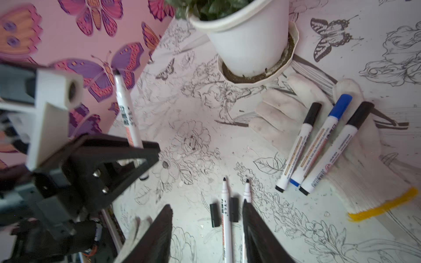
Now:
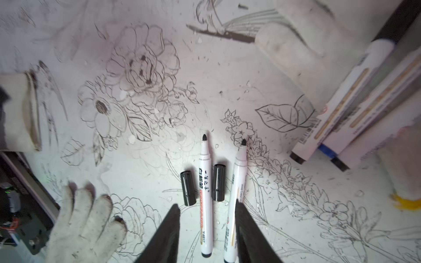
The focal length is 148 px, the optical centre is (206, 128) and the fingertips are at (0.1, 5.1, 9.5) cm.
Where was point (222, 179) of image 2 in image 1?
[236, 207]
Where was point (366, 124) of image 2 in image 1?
[308, 164]
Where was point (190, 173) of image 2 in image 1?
[216, 205]
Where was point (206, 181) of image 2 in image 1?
[225, 208]
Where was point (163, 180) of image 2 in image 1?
[198, 212]
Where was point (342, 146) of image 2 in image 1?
[301, 179]
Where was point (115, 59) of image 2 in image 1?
[176, 138]
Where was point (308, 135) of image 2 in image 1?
[281, 173]
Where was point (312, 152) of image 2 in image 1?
[286, 184]
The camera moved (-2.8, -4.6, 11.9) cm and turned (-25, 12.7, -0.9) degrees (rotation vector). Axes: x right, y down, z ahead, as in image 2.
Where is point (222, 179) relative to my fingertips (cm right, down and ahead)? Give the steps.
In image 1: (236, 207)
Lens distortion: small, but non-square pixels can throw off triangulation
Estimated depth ≈ 15.6 cm
Right of the camera ≈ 1.7 cm
Down from the camera ≈ 4.9 cm
Offset = (right, down, depth) - fingertips = (1.7, 4.9, 15.6) - (0.1, 5.1, 9.5) = (1.6, -0.2, 6.1) cm
Between the fingers? no
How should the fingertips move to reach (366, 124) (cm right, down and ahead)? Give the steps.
In image 1: (308, 164)
Lens distortion: small
Corrected for the turn = (308, 164) rotated by (25, -12.7, 0.9) degrees = (264, 99)
Disparity in x = 264 - 366 = -102 px
Pixels from centre = 264 - 206 = 58 px
Depth = (focal length · move right - pixels from centre · move ahead) / disparity = (148 · (-2.8) - 58 · 11.9) / (-102) = (-414.4 - 690.2) / (-102) = -1104.6 / (-102) = 10.8 cm
Right of the camera = (x - centre x) · depth / focal length = (366 - 206) · 10.8 / 148 = 11.7 cm
Down from the camera = (y - centre y) · depth / focal length = (124 - 128) · 10.8 / 148 = -0.3 cm
Offset = (right, down, depth) - fingertips = (11.7, -0.3, 10.8) - (0.1, 5.1, 9.5) = (11.6, -5.4, 1.3) cm
Between the fingers? no
